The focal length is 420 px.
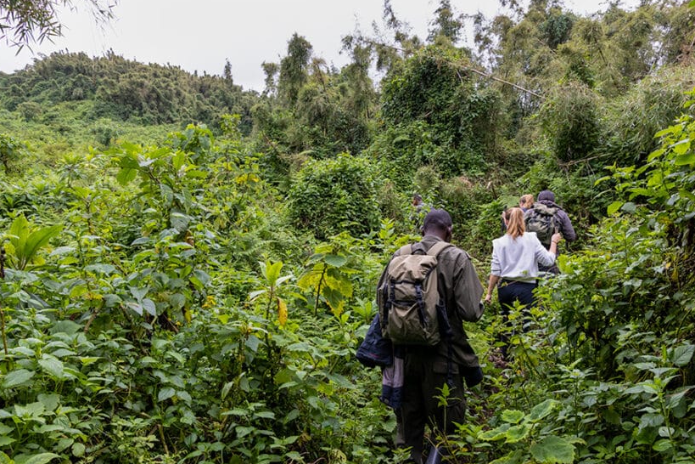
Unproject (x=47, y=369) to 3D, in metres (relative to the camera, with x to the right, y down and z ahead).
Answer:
(-1.18, 0.54, 1.67)

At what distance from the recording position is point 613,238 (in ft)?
9.37

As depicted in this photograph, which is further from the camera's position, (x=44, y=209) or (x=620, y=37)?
(x=620, y=37)

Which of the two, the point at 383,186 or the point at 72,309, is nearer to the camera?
the point at 72,309

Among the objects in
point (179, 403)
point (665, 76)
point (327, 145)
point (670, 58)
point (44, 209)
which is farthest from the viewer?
point (327, 145)

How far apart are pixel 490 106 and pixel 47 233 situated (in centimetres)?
1348

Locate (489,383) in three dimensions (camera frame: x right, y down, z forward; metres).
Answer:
(1.12, 1.19, 3.26)

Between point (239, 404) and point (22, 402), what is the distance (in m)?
0.96

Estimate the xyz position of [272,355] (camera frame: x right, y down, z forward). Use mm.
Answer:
(-423, 701, 2381)

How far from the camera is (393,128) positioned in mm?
14837

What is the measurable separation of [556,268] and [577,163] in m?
6.53

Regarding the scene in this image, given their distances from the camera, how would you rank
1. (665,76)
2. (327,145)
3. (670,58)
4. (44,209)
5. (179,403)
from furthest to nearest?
(327,145), (670,58), (665,76), (44,209), (179,403)

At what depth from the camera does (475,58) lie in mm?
23619

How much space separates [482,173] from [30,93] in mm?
35090

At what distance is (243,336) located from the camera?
2.24 m

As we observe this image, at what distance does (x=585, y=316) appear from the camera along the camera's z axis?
255 centimetres

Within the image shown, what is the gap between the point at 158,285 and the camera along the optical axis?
2360 millimetres

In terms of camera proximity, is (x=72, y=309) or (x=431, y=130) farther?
(x=431, y=130)

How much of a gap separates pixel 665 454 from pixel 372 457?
5.35 ft

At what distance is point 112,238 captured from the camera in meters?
4.27

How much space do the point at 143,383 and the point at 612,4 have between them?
86.9 ft

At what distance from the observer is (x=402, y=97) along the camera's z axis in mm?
15428

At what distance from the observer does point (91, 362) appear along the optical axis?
6.30 feet
